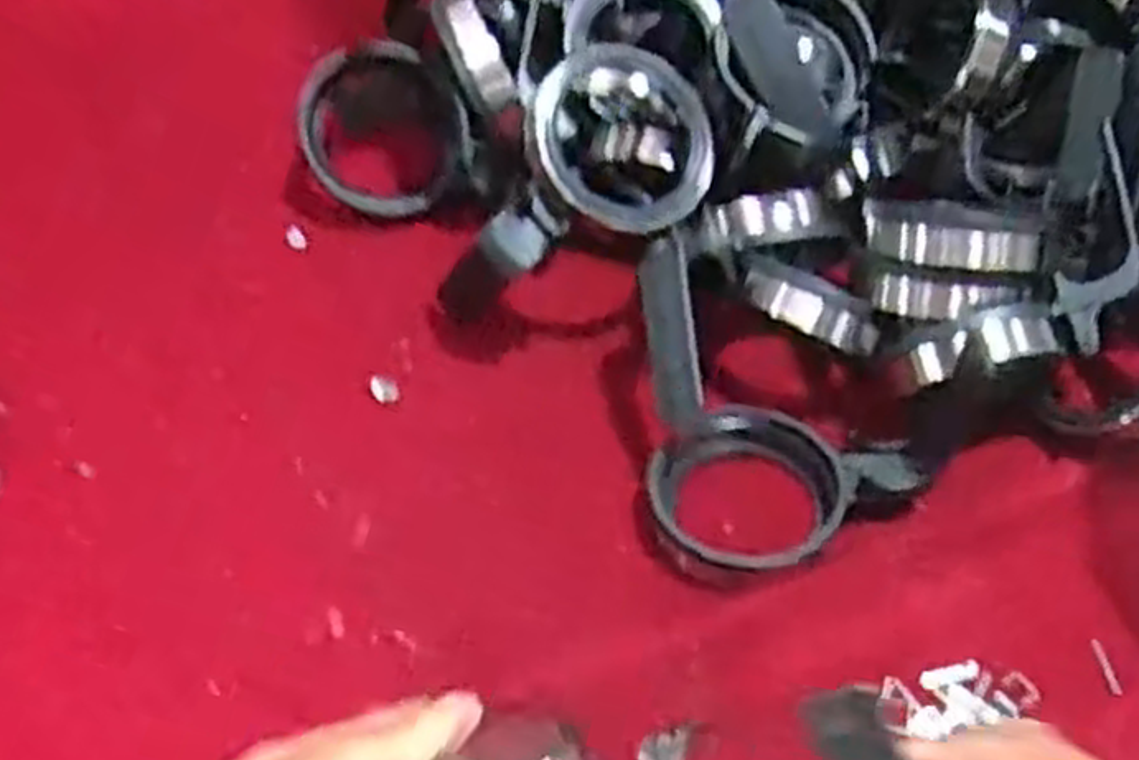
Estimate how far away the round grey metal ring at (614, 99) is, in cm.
48.9
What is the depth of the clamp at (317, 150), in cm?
57.3
